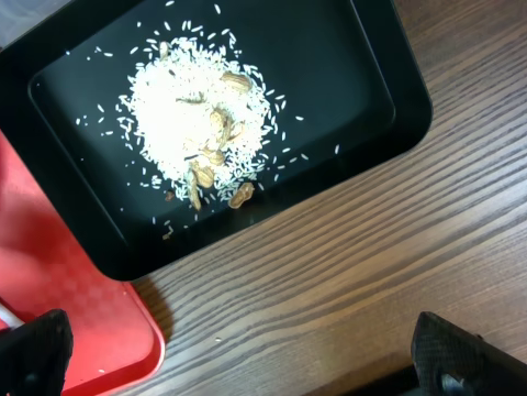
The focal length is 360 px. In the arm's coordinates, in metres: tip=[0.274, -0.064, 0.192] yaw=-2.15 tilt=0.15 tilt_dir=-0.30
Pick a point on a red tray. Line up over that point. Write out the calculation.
Red tray: at (14, 248)
Where the gripper would land: (252, 170)
Gap right in the picture ~ -0.218 m
Gap up in the picture ~ -0.078 m
Picture right, in the arm's axes = (cos(yaw), sin(yaw)) = (cos(-2.15), sin(-2.15)) = (-0.547, -0.837)
Picture up, in the arm's axes = (-sin(yaw), cos(yaw)) = (0.837, -0.547)
Move = gap right * picture right + gap up * picture up = -0.218 * (-0.547, -0.837) + (-0.078) * (0.837, -0.547) = (0.054, 0.225) m
New position = tip + move = (0.274, -0.064) + (0.054, 0.225) = (0.328, 0.161) m
Length of the move = sqrt(0.054**2 + 0.225**2) = 0.231 m
Lined up before the move (within 0.02 m)? 0.231 >= 0.02, so no
